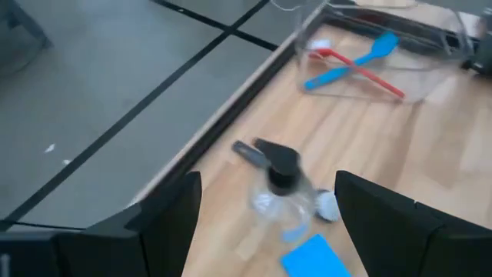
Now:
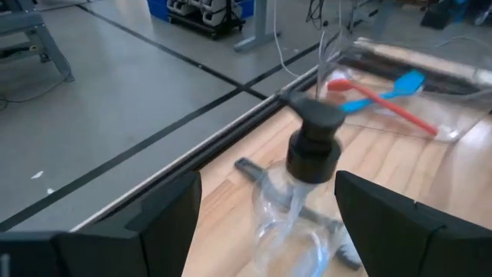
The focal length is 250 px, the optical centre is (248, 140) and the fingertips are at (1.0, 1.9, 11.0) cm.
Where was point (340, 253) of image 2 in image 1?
[317, 214]
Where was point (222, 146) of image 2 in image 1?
[216, 134]
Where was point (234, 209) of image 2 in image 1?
[236, 186]
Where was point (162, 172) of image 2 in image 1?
[167, 166]
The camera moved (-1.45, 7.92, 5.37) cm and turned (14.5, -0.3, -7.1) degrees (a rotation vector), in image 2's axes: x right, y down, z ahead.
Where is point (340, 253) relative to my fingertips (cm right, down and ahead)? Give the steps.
Same point in image 1: (317, 214)
Lens distortion: small
Without the rotation = (317, 214) rotated by (-14.5, 0.3, 7.1) degrees = (312, 300)
Parallax in y = 300 - 253 = 47 px
Pixels from centre = 300 - 140 = 160 px
Depth = (focal length * move down - pixels from centre * move ahead) / parallax = (250 * 7.92 - 160 * 5.37) / 47 = (1980 - 859.2) / 47 = 1120.8 / 47 = 23.8 cm
Right of the camera: about 8.9 cm
Down from the camera: about 10.9 cm
From the fingertips = (right, down, depth) - fingertips = (8.9, 10.9, 23.8) - (1.0, 1.9, 11.0) = (7.9, 9.0, 12.8) cm
Between the fingers? no
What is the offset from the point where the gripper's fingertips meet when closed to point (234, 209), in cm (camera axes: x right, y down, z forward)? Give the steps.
Same point in image 1: (236, 186)
Lens distortion: small
Without the rotation = (236, 186) rotated by (-14.5, 0.3, 7.1) degrees = (226, 254)
Parallax in y = 254 - 209 = 45 px
Pixels from centre = 254 - 140 = 114 px
Depth = (focal length * move down - pixels from centre * move ahead) / parallax = (250 * 7.92 - 114 * 5.37) / 45 = (1980 - 612.18) / 45 = 1367.82 / 45 = 30.4 cm
Right of the camera = (x - centre x) * depth / focal length = (234 - 248) * 30.4 / 250 = -1.7 cm
Down from the camera = (y - centre y) * depth / focal length = (209 - 140) * 30.4 / 250 = 8.4 cm
From the fingertips = (right, down, depth) - fingertips = (-1.7, 8.4, 30.4) - (1.0, 1.9, 11.0) = (-2.7, 6.5, 19.4) cm
Between the fingers? no
